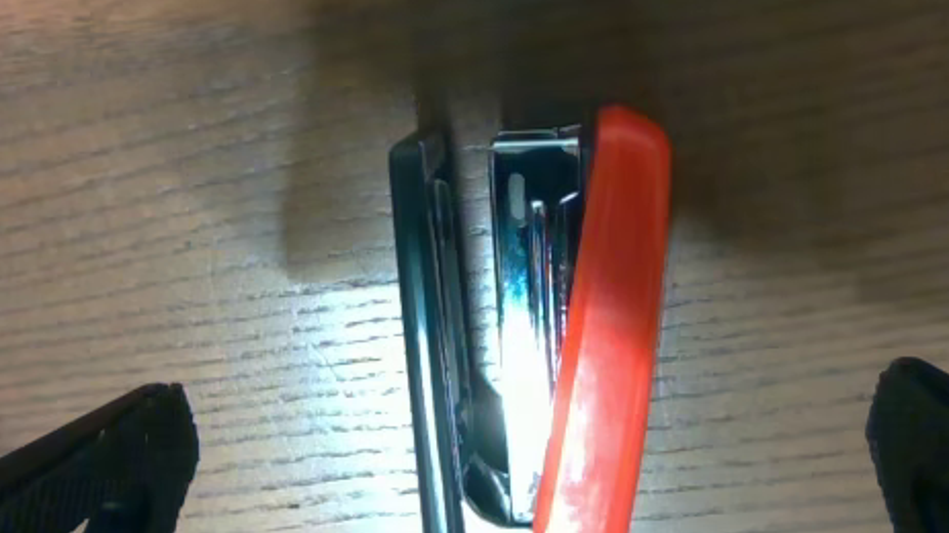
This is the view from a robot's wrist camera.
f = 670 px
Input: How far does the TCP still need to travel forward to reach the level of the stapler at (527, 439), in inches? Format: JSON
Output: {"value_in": 0.4}
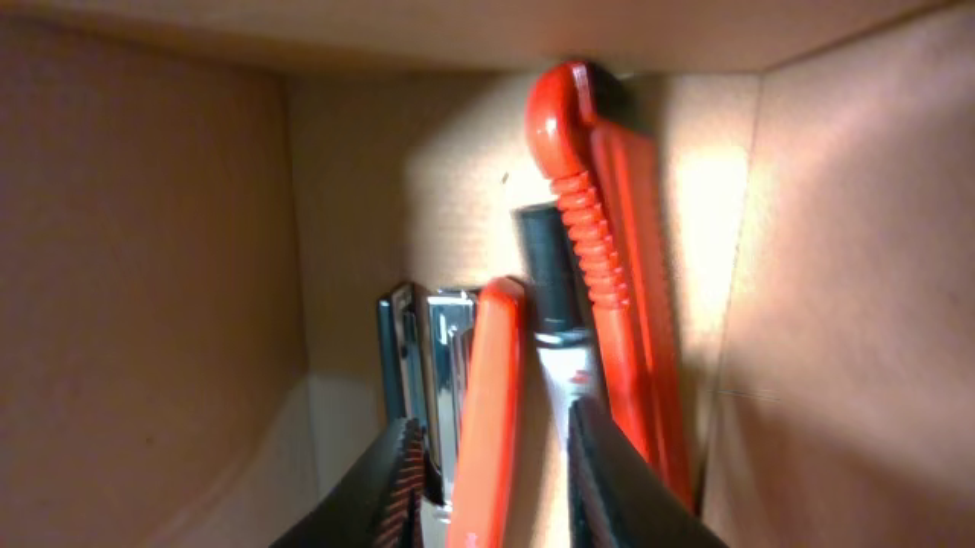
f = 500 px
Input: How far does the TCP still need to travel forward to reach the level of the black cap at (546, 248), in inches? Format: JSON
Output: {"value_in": 1.7}
